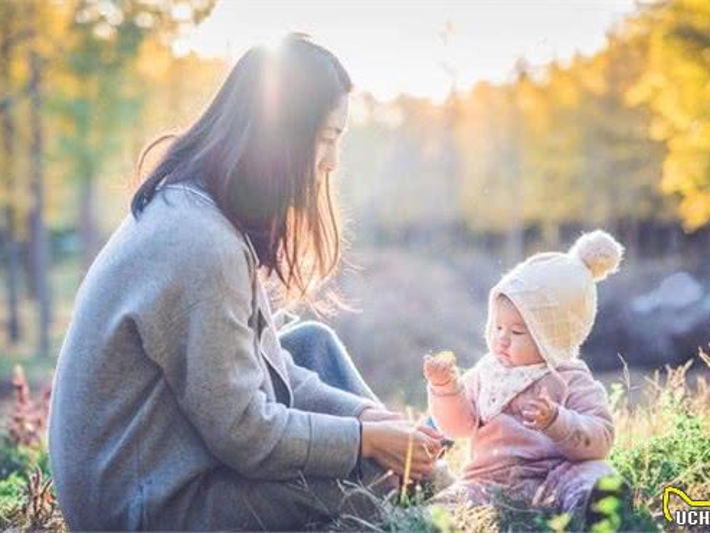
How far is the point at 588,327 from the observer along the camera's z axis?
3.48m

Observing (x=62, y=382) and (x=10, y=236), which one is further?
(x=10, y=236)

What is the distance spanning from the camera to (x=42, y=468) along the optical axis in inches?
194

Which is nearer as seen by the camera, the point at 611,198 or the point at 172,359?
the point at 172,359

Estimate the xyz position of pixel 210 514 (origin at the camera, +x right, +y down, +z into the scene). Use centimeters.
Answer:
(-41, 71, 286)

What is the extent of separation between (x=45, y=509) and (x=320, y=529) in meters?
1.20

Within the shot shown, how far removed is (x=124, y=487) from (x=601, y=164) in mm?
19388

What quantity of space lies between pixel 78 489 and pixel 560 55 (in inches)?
719

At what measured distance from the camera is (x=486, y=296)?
17983mm

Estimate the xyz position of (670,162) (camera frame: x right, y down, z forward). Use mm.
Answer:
(3608, -1194, 11380)

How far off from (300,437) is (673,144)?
9.48 metres

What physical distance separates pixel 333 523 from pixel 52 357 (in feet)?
46.2

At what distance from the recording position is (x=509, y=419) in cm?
340

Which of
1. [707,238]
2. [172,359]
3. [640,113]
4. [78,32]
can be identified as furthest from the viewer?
[707,238]

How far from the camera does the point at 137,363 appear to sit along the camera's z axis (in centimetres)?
279

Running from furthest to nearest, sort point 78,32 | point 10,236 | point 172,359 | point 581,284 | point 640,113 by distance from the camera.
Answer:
point 640,113, point 10,236, point 78,32, point 581,284, point 172,359

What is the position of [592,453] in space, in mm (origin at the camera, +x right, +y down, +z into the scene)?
(752, 590, 3148)

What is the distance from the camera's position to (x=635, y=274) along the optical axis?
57.2 ft

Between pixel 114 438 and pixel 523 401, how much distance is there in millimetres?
1369

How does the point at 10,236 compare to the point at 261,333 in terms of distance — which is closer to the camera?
the point at 261,333

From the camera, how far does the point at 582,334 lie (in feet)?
11.3

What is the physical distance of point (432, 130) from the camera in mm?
32529

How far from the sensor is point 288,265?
3.20 meters
